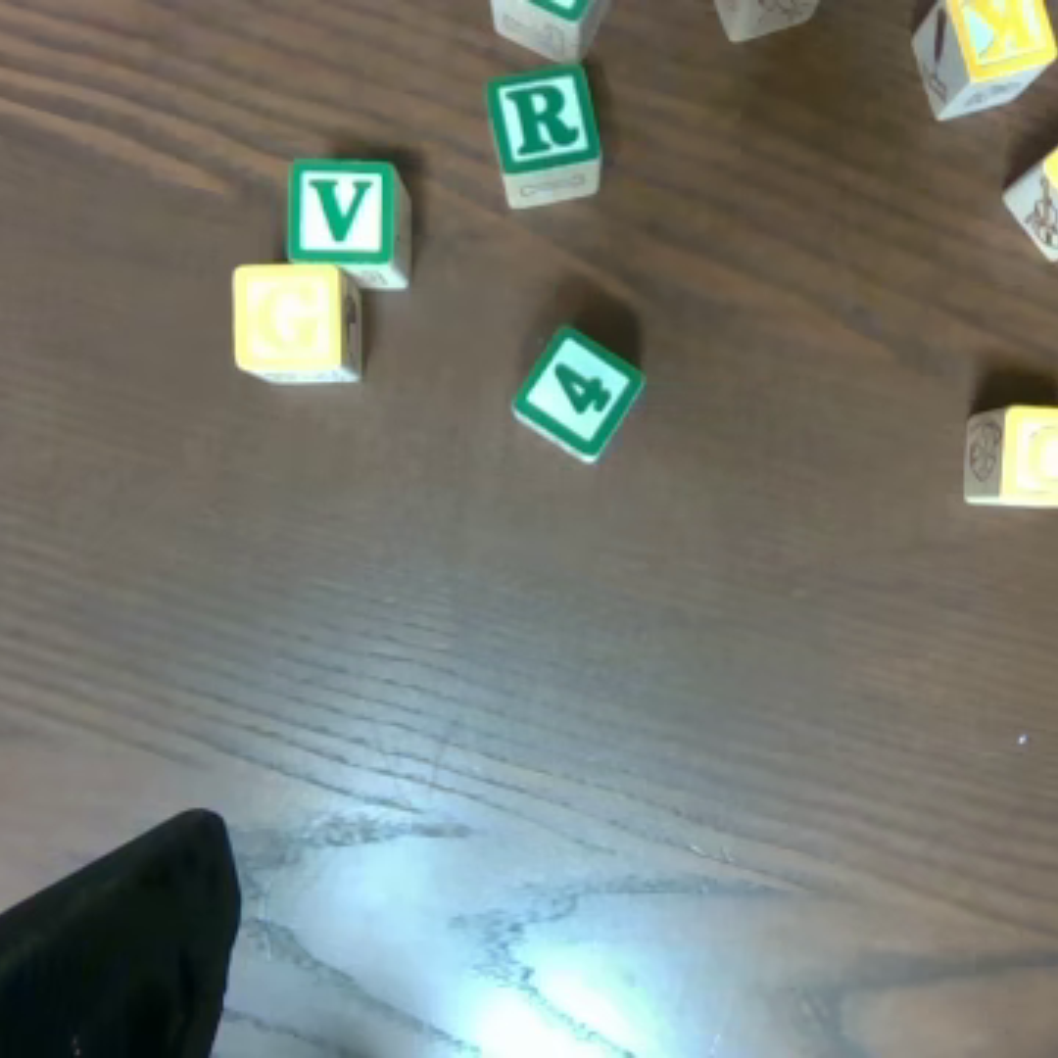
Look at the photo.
Operator: Jaw opening for the green-lettered block near (545,130) in inches?
Robot: Around 1.2 inches.
Operator: the green block near (583,383) how wide
(Unit: inches)
Robot: Around 1.2 inches.
Operator: Along the viewing direction, how far away is the green-lettered block near (545,130) in inches?
Robot: Around 11.0 inches.
